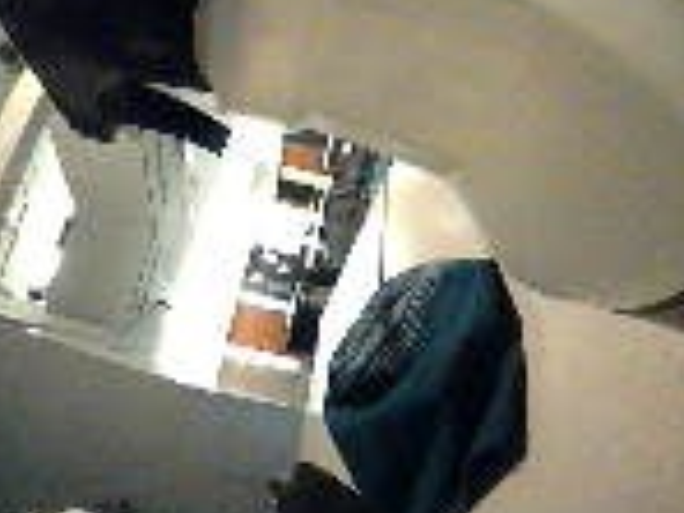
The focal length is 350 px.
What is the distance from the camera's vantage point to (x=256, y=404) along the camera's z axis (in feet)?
6.574

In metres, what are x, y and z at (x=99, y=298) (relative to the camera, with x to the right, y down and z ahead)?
(-2.395, 0.395, 2.960)

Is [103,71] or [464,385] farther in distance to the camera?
[464,385]

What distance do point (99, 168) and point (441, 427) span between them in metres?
3.956

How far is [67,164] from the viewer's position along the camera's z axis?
9.700ft

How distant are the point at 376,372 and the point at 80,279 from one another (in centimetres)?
372.2

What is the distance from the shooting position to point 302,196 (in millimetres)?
5657

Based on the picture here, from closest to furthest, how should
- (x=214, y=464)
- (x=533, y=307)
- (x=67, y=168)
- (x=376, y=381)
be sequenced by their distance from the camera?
(x=533, y=307), (x=376, y=381), (x=214, y=464), (x=67, y=168)

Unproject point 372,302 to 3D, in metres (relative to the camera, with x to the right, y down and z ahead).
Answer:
(0.036, 0.055, 0.410)

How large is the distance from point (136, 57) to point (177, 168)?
160.31 inches

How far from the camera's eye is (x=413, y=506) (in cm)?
28.5

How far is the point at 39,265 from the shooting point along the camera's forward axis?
9.696ft

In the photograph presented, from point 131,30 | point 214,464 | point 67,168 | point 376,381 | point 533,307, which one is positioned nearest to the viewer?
point 131,30

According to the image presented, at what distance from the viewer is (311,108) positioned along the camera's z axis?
6.4 centimetres

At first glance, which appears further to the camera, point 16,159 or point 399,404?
point 16,159

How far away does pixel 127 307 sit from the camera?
9.906 feet

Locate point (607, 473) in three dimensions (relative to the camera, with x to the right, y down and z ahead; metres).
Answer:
(0.150, 0.118, 0.142)

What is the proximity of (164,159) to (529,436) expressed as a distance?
3.958 metres

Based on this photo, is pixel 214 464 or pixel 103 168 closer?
pixel 214 464

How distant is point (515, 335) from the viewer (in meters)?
0.265

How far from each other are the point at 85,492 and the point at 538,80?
2.621 meters

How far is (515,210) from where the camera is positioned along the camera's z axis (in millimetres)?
64

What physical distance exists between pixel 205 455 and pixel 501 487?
2117 mm
